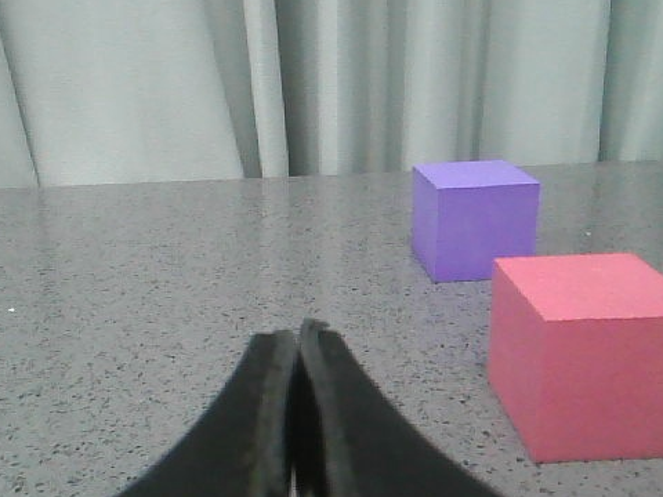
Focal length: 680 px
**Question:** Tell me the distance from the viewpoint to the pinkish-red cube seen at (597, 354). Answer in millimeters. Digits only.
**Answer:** 245

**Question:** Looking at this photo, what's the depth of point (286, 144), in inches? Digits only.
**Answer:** 25.9

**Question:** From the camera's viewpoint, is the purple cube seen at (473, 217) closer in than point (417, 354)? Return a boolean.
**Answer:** False

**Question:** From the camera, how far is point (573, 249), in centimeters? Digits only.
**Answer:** 46.2

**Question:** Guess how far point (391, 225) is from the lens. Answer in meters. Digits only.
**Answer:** 0.514

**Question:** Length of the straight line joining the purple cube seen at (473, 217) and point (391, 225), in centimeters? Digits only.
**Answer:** 11.9

